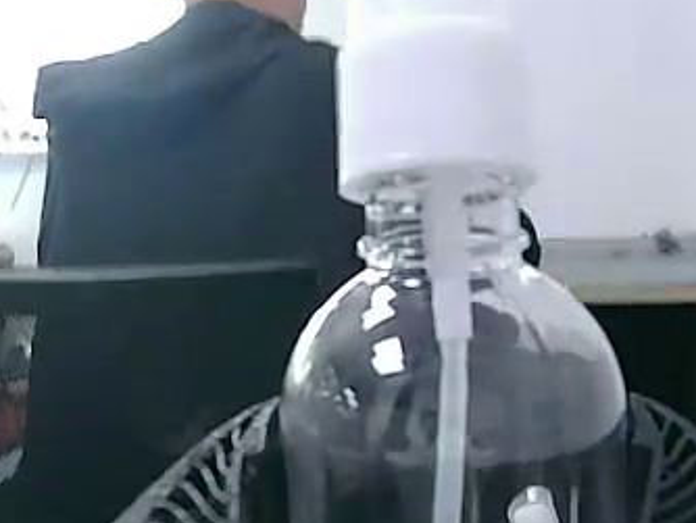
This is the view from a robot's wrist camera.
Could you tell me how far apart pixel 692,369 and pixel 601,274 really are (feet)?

~0.9 ft.

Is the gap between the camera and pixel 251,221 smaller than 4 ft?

Yes.

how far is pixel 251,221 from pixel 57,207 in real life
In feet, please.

~0.7 ft.

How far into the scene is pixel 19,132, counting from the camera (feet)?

~7.7 ft.

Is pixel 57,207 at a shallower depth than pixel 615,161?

Yes.

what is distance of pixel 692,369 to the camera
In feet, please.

~5.6 ft.

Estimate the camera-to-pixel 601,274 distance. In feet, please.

~5.4 ft.

